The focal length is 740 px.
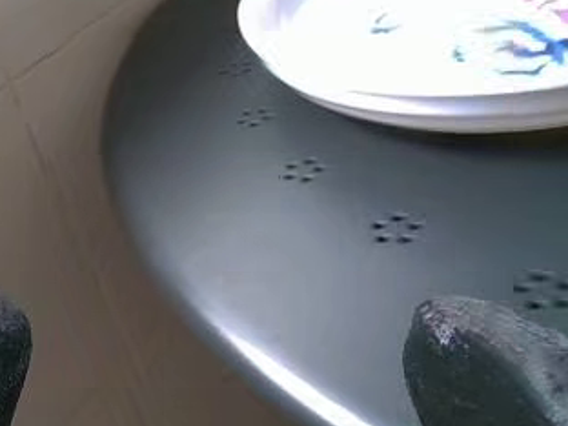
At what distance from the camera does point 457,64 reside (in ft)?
1.10

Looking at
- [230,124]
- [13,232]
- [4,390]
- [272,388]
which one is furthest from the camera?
[13,232]

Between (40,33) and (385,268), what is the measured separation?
0.28 m

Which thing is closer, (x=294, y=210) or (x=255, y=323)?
(x=255, y=323)

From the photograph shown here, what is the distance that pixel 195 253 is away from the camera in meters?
0.28

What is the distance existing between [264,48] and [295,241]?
0.333 feet

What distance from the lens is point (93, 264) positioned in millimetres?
509

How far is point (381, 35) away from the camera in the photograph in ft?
1.22

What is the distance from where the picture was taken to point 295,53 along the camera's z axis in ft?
1.19

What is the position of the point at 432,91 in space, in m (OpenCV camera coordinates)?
(0.049, -0.041, 0.264)

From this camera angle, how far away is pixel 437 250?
0.853 ft

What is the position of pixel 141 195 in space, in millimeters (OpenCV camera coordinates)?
(-62, -7, 322)

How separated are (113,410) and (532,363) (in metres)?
0.53

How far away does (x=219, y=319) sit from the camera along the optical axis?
0.26 m

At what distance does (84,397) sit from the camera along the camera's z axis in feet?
1.73

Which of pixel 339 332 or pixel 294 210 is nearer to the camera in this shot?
pixel 339 332

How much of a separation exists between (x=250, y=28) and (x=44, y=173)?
18.0 cm

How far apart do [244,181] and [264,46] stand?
0.07 meters

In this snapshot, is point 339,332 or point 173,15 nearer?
point 339,332

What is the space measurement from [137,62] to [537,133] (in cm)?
23.3

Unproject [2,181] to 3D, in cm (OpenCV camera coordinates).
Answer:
(-16.6, -1.9, 42.5)

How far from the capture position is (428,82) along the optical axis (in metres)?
0.33

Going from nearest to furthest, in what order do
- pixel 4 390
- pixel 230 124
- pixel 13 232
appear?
pixel 4 390
pixel 230 124
pixel 13 232
